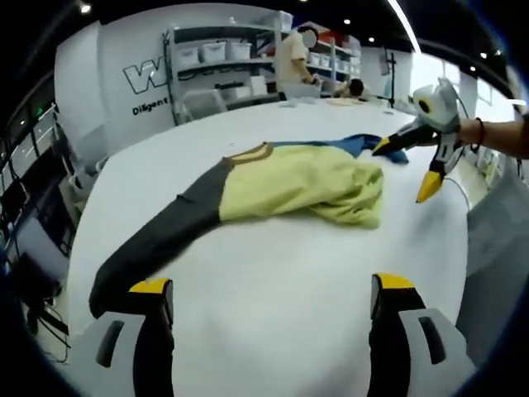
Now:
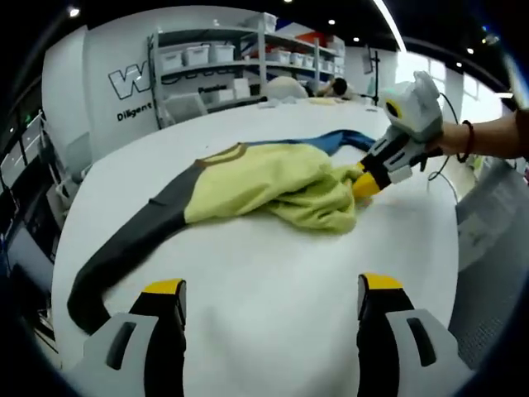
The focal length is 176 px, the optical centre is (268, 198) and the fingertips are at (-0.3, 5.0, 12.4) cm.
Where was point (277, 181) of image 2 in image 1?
[311, 183]
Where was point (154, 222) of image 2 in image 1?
[186, 219]
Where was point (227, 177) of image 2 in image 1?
[258, 176]
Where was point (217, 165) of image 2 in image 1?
[246, 164]
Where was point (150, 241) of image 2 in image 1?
[183, 238]
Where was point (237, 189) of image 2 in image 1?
[271, 189]
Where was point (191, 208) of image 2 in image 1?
[225, 206]
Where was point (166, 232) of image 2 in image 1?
[200, 229]
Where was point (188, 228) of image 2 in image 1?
[223, 226]
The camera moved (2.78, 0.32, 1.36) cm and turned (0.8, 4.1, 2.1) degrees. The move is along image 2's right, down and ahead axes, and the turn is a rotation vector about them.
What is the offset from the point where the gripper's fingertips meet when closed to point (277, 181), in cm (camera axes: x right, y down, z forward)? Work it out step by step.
In image 1: (311, 183)
Lens distortion: small
With the camera's turn undone = (311, 183) rotated by (-0.8, -4.1, -2.1) degrees = (297, 184)
Shift in x = 297 - 277 = 20 px
Pixels from centre = 297 - 268 = 29 px
Depth = (focal length * move right - pixels from centre * move ahead) / shift = (176 * 2.78 - 29 * 1.36) / 20 = (489.28 - 39.44) / 20 = 449.84 / 20 = 22.5 cm
Right of the camera = (x - centre x) * depth / focal length = (277 - 268) * 22.5 / 176 = 1.2 cm
Down from the camera = (y - centre y) * depth / focal length = (181 - 198) * 22.5 / 176 = -2.2 cm
From the fingertips = (right, down, depth) - fingertips = (1.2, -2.2, 22.5) - (-0.3, 5.0, 12.4) = (1.5, -7.2, 10.1) cm
Would closing now pinch that exact spot? no
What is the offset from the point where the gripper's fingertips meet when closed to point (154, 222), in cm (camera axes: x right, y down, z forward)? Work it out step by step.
In image 1: (186, 219)
Lens distortion: too large to triangulate
Estimated depth ≈ 20.4 cm
Right of the camera ≈ -15.7 cm
Down from the camera ≈ 3.4 cm
From the fingertips = (right, down, depth) - fingertips = (-15.7, 3.4, 20.4) - (-0.3, 5.0, 12.4) = (-15.4, -1.6, 8.0) cm
Would closing now pinch that exact spot? no
